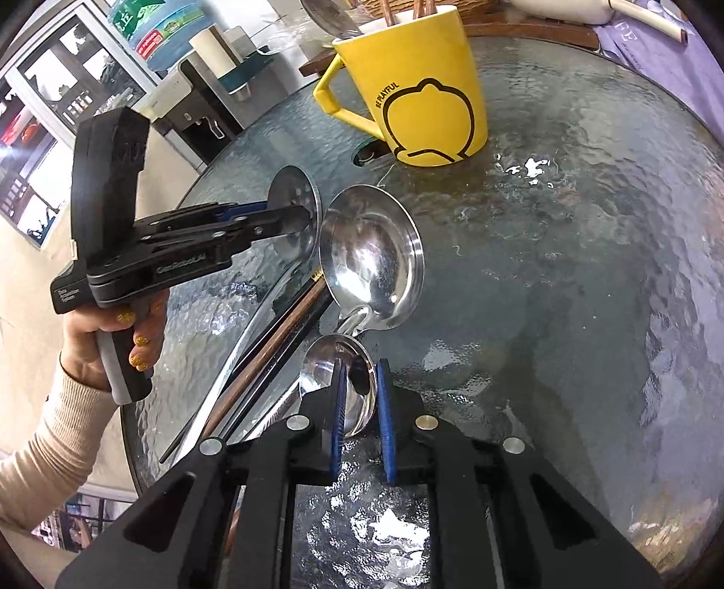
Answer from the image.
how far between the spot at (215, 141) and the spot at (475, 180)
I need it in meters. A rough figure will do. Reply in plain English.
Straight-line distance, the spot at (215, 141) to the spot at (475, 180): 1.02 meters.

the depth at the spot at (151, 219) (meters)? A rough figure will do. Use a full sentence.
The depth of the spot at (151, 219) is 0.16 meters.

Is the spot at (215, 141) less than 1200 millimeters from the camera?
yes

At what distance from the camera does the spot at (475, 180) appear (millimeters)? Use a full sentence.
Seen from the camera, the spot at (475, 180) lies at a depth of 163 millimeters.

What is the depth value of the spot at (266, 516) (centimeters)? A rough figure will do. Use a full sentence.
Looking through the camera, the spot at (266, 516) is about 4 centimeters away.

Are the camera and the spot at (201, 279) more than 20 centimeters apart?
yes

